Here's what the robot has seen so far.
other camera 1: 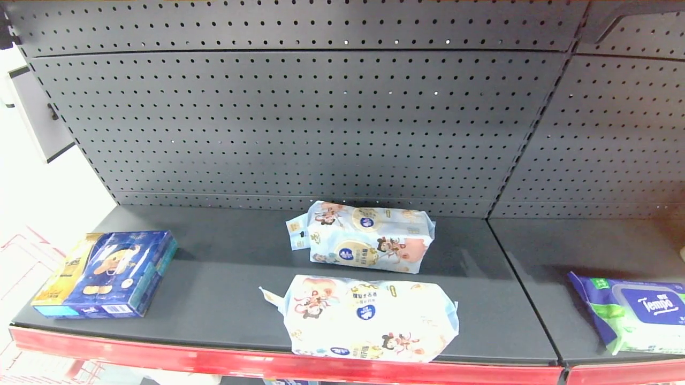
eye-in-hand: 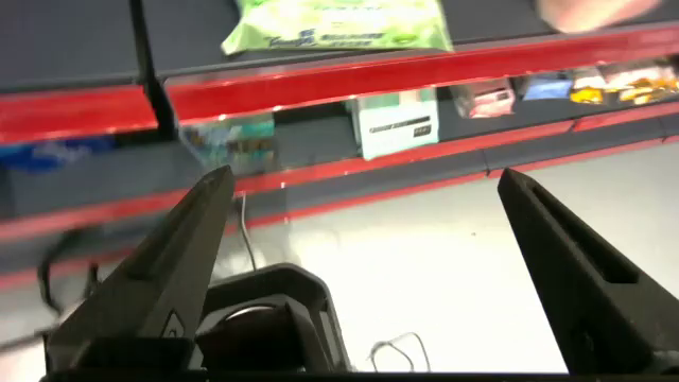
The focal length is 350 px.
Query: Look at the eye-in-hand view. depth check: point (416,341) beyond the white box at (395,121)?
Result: Yes
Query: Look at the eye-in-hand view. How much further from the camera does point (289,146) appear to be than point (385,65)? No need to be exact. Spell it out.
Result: Fourteen inches
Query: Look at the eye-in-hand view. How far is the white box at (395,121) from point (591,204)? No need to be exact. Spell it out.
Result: Forty-one inches
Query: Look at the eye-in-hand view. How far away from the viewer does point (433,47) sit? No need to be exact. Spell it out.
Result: Thirteen inches
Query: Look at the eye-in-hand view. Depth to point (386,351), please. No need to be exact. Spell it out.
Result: Forty-two inches
